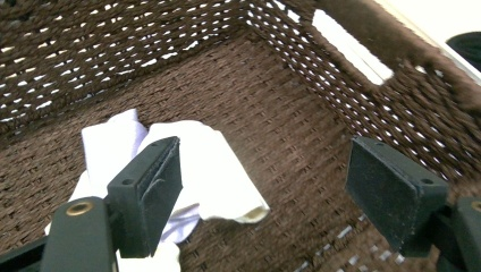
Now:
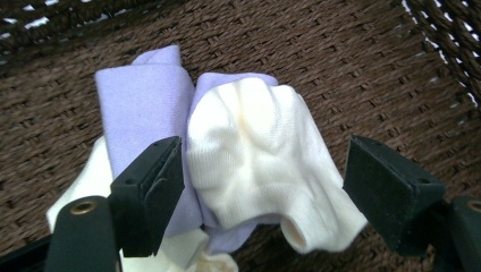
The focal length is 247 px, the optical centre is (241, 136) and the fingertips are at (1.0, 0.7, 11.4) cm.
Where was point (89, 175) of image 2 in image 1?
[75, 197]
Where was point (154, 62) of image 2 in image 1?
[123, 119]
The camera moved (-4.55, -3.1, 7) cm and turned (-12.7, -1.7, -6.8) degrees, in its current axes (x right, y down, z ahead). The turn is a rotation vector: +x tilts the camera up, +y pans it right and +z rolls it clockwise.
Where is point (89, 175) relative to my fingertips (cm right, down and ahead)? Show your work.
In image 1: (75, 197)
Lens distortion: small
With the camera's turn undone = (75, 197) rotated by (12.7, 1.7, 6.8) degrees = (86, 122)
Shift in y = 122 − 175 = -53 px
Pixels from centre = 122 − 136 = -14 px
Depth = (focal length × move down − pixels from centre × move ahead) ÷ shift = (247 × (-3.1) − (-14) × 7) ÷ (-53) = (-765.7 − (-98)) ÷ (-53) = -667.7 ÷ (-53) = 12.6 cm
Right of the camera = (x − centre x) × depth ÷ focal length = (89 − 241) × 12.6 ÷ 247 = -7.8 cm
Down from the camera = (y − centre y) × depth ÷ focal length = (175 − 136) × 12.6 ÷ 247 = 2.0 cm
From the fingertips = (right, down, depth) − fingertips = (-7.8, 2.0, 12.6) − (1.0, 0.7, 11.4) = (-8.8, 1.3, 1.2) cm
Between the fingers? no
